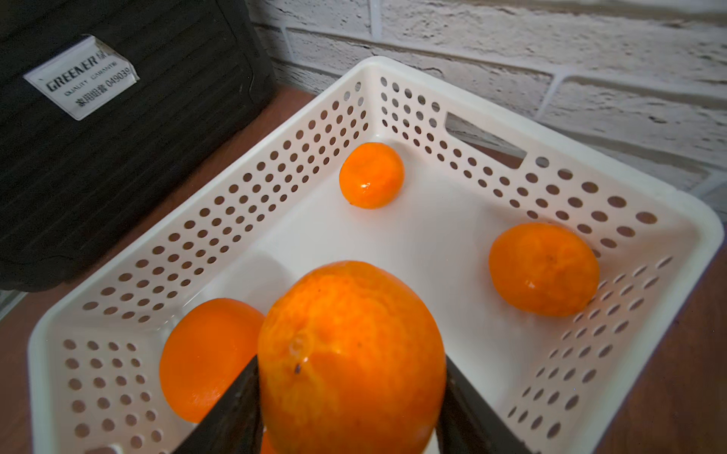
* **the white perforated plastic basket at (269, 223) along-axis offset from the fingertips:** 168 mm
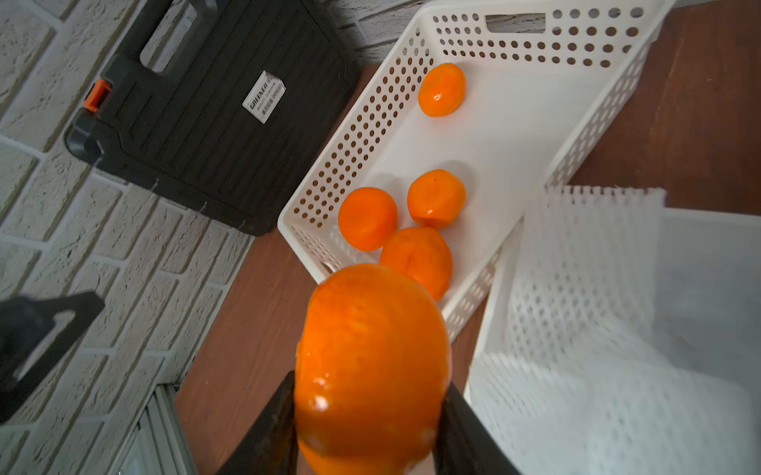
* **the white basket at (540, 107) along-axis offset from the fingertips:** 250 mm
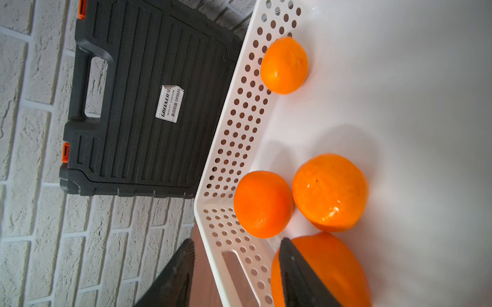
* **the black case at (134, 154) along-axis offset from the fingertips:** 228 mm
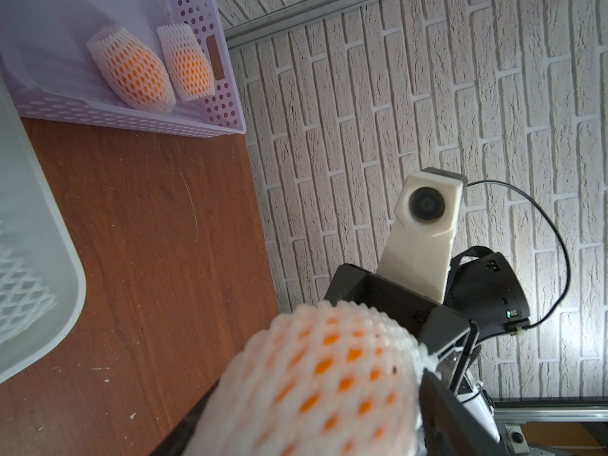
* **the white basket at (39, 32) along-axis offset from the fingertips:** 255 mm
